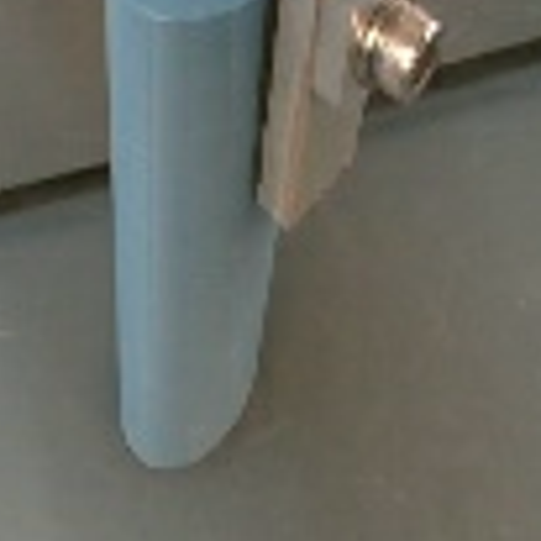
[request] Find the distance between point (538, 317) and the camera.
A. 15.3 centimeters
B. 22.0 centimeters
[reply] B.
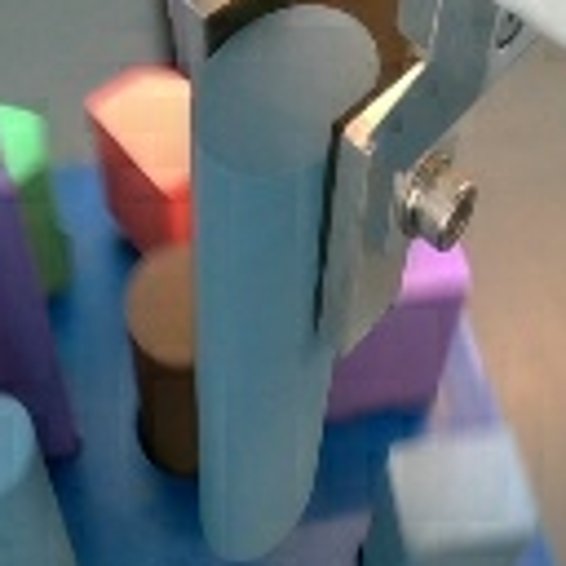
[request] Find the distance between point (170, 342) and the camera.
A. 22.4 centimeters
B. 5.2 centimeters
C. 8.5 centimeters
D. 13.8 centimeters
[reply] A.
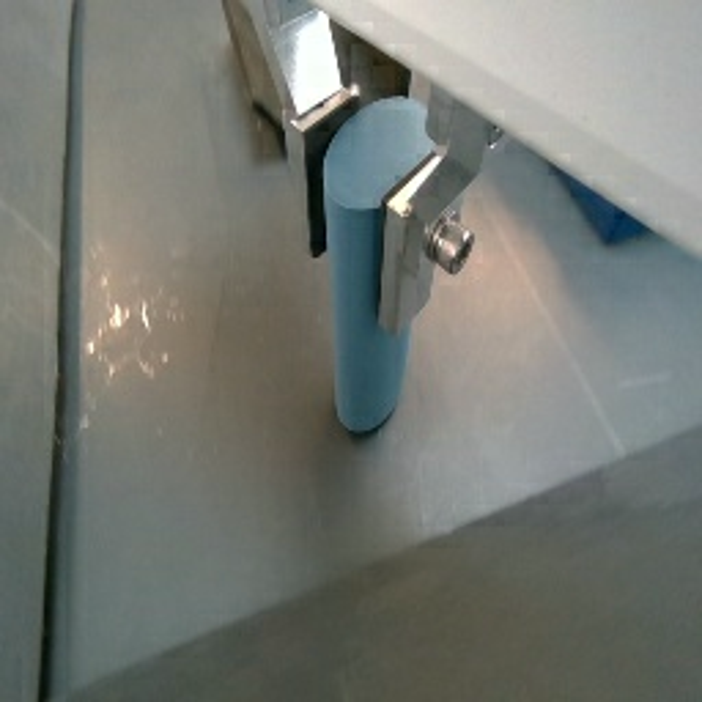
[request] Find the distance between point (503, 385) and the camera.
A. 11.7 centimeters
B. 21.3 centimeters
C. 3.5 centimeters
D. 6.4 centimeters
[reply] B.
